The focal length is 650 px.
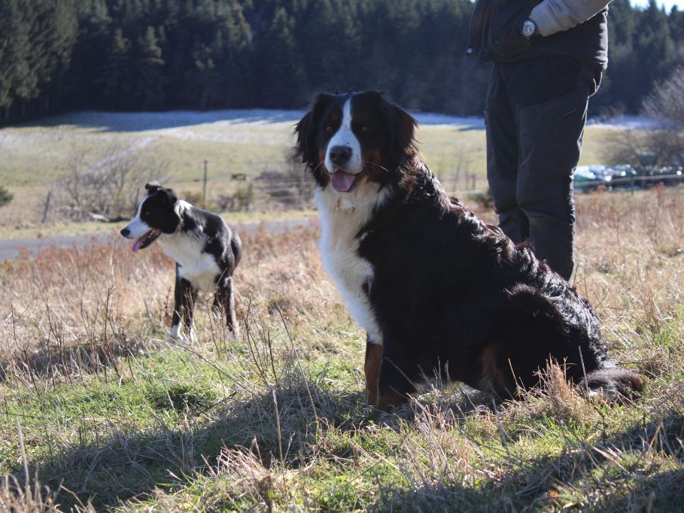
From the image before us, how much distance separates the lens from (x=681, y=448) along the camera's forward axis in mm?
2479

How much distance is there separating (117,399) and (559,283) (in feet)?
9.12

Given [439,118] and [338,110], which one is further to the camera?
[439,118]

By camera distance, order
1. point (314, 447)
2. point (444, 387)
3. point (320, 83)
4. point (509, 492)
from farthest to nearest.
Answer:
point (320, 83) → point (444, 387) → point (314, 447) → point (509, 492)

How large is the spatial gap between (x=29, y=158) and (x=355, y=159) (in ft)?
169

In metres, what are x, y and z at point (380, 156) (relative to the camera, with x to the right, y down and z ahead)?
(0.22, -0.57, 3.71)

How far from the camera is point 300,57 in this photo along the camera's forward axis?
73849 mm

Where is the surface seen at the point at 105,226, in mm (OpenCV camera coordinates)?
(-7807, -983, 21297)

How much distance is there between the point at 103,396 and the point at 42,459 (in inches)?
36.6

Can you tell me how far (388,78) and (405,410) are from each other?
76788 mm

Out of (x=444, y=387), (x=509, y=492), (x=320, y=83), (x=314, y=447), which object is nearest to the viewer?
(x=509, y=492)

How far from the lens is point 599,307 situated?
4.83 meters

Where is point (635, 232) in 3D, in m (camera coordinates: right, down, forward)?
(3.94, -0.32, 8.81)

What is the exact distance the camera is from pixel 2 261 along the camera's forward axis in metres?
12.7

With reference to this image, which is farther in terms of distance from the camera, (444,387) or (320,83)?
(320,83)

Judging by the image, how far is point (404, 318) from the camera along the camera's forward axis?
11.4 feet

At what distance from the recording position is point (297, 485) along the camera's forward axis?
2.62 meters

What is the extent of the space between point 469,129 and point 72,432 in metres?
65.9

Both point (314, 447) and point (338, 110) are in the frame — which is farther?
point (338, 110)

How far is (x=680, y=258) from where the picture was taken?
695 cm

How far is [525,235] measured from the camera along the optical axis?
16.1ft

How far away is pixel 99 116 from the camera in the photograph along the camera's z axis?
7271 cm

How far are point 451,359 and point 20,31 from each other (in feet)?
178
